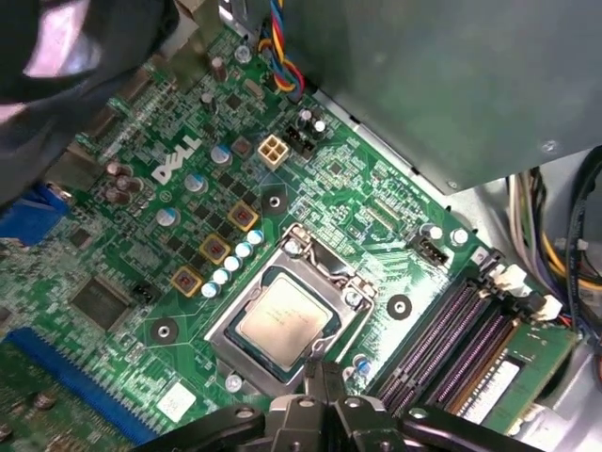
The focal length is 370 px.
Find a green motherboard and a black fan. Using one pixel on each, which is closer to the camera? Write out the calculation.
Green motherboard: at (95, 291), depth: about 16.2 cm
Black fan: at (70, 52), depth: about 11.0 cm
Comparison: 11.0 < 16.2
Closer: black fan
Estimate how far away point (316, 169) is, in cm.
17.5
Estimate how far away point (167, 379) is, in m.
0.163
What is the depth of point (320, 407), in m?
0.106
